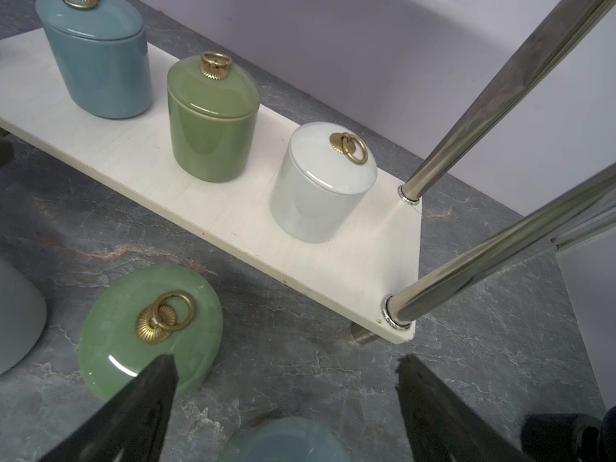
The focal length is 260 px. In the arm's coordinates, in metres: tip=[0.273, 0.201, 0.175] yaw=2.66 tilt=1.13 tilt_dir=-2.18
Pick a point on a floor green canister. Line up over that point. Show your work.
Floor green canister: at (136, 331)
Spot straight below the gripper: (235, 408)
Offset right in the picture ≈ -0.070 m
Offset up in the picture ≈ 0.026 m
Picture right, in the arm's axes = (cos(yaw), sin(yaw)) = (cos(2.66), sin(2.66)) = (-0.886, 0.463)
Picture up, in the arm's axes = (-sin(yaw), cos(yaw)) = (-0.463, -0.886)
Move = offset right × picture right + offset up × picture up = -0.070 × (-0.886, 0.463) + 0.026 × (-0.463, -0.886) = (0.050, -0.055) m
New position = tip + move = (0.273, 0.201) + (0.050, -0.055) = (0.323, 0.146) m
Distance to move = √(0.050² + (-0.055)²) = 0.074 m
Lined up before the move (within 0.02 m)? 0.074 ≥ 0.02, so no
